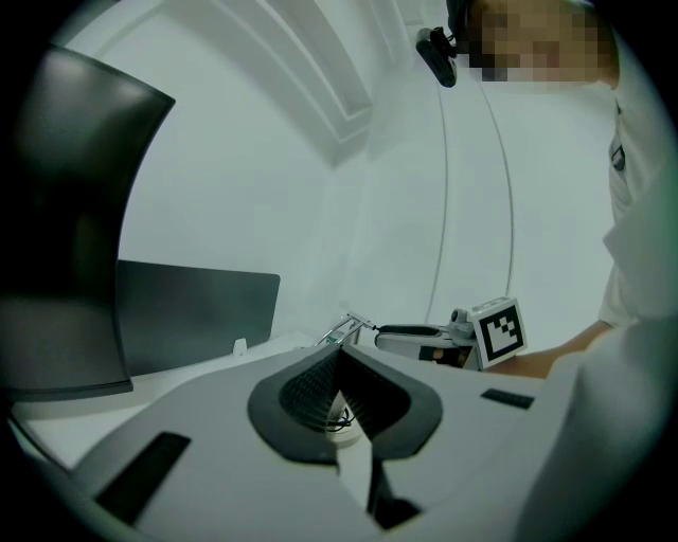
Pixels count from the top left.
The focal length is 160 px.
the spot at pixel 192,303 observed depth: 25.5 cm
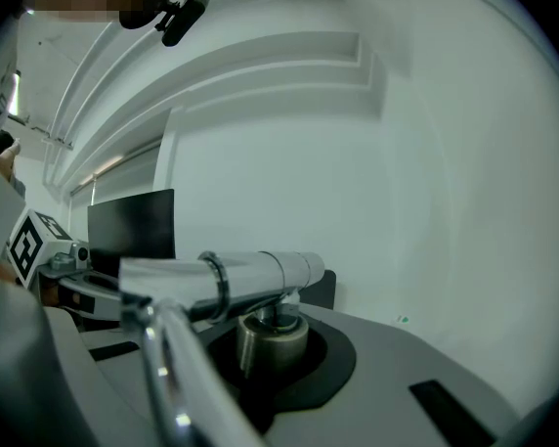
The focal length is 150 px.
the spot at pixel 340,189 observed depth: 43.6 cm
